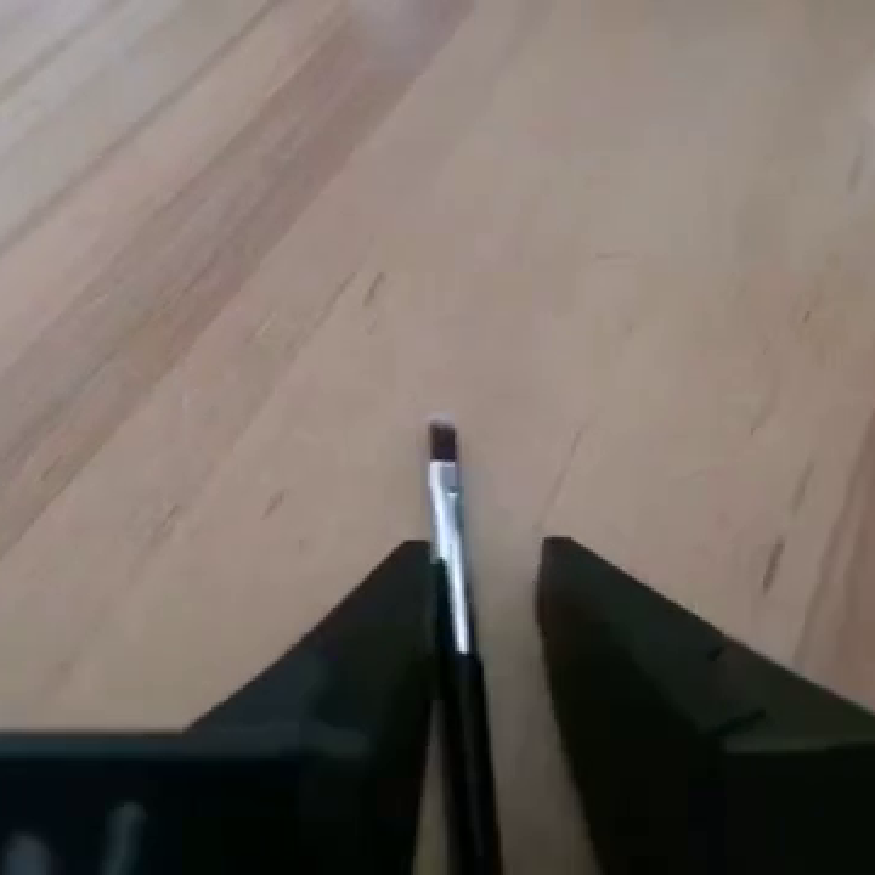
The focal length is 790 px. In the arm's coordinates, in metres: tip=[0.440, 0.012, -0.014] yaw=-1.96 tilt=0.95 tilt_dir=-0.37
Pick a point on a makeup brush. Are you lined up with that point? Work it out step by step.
Makeup brush: at (448, 548)
Where the gripper would land, going straight down: (494, 581)
Offset right in the picture ≈ -0.007 m
Offset up in the picture ≈ -0.002 m
Picture right, in the arm's axes = (cos(yaw), sin(yaw)) = (cos(-1.96), sin(-1.96)) = (-0.379, -0.925)
Picture up, in the arm's axes = (-sin(yaw), cos(yaw)) = (0.925, -0.379)
Move = offset right × picture right + offset up × picture up = -0.007 × (-0.379, -0.925) + (-0.002) × (0.925, -0.379) = (0.001, 0.007) m
Goal = tip + move = (0.440, 0.012) + (0.001, 0.007) = (0.441, 0.019) m
Length of the move = √(0.001² + 0.007²) = 0.007 m
Lined up (within 0.02 m)? 0.007 < 0.02, so yes
